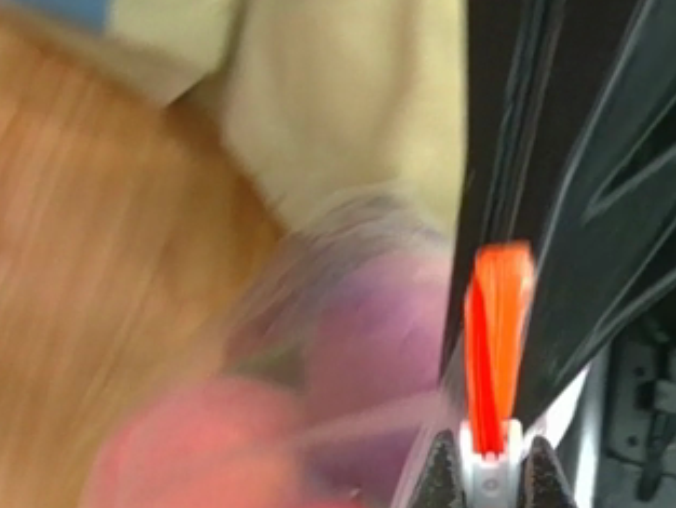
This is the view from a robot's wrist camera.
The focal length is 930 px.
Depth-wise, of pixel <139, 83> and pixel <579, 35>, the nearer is pixel <579, 35>.
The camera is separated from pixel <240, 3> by 0.372 m.
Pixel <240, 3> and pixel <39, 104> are 0.098 m apart.
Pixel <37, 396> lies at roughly 0.373 m from the camera.
